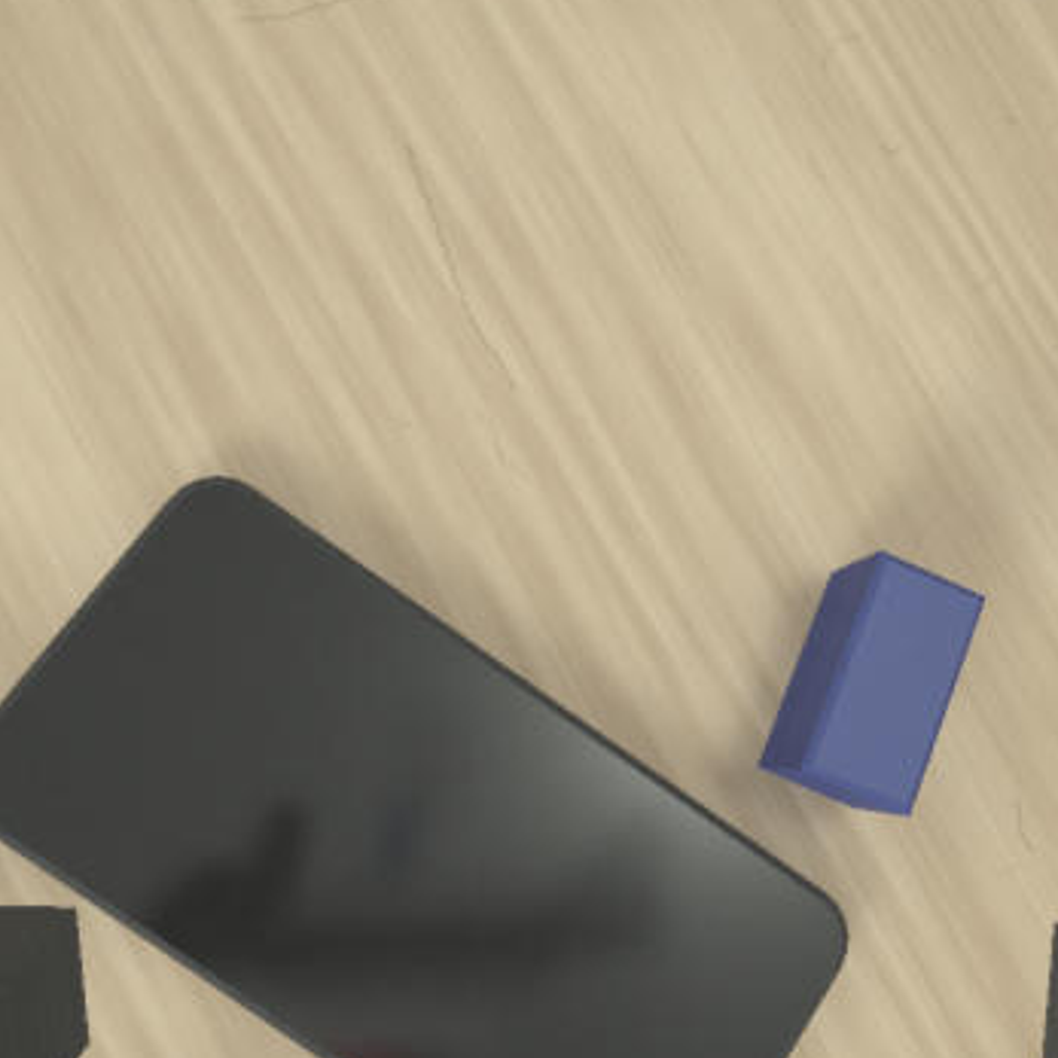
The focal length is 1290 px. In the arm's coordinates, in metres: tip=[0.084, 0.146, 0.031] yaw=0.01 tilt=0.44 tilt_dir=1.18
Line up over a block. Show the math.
Block: at (873, 684)
Where the gripper would land: (503, 867)
Error right in the image ≈ 0.062 m
Error up in the image ≈ 0.033 m
Image right, in the arm's axes = (cos(yaw), sin(yaw)) = (cos(0.01), sin(0.01)) = (1.000, 0.010)
Image up, in the arm's axes = (-sin(yaw), cos(yaw)) = (-0.010, 1.000)
Move = error right × image right + error up × image up = 0.062 × (1.000, 0.010) + 0.033 × (-0.010, 1.000) = (0.062, 0.034) m
New position = tip + move = (0.084, 0.146) + (0.062, 0.034) = (0.146, 0.180) m
Length of the move = √(0.062² + 0.034²) = 0.071 m
Lined up before the move (within 0.02 m)? 0.071 ≥ 0.02, so no
